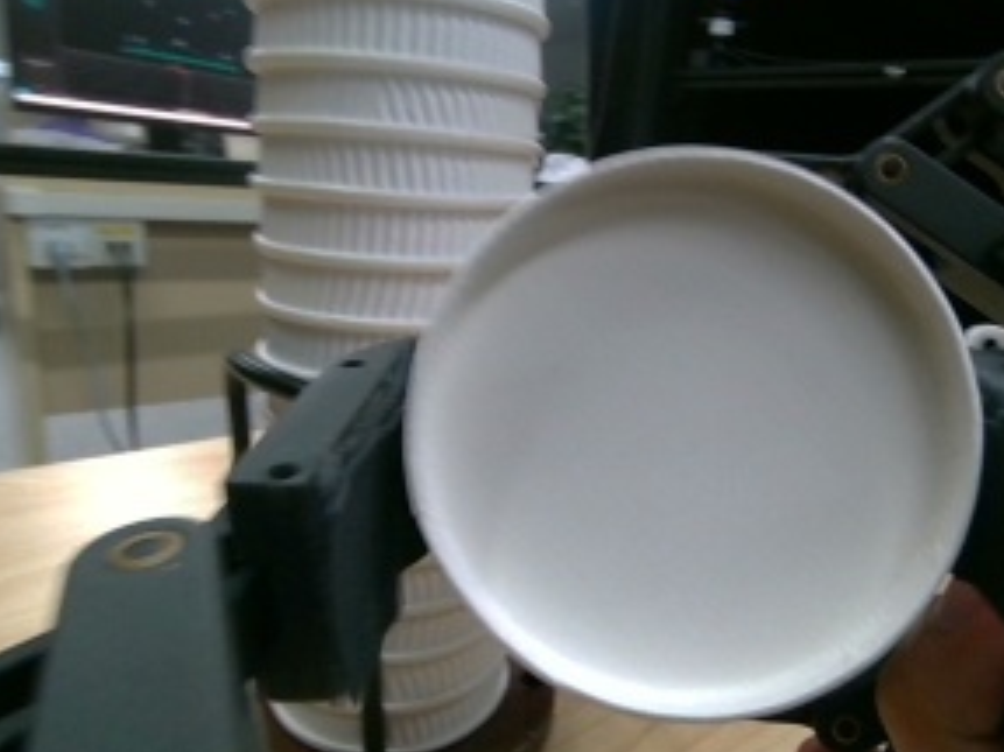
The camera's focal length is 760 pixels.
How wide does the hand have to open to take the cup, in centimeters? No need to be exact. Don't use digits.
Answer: six centimetres
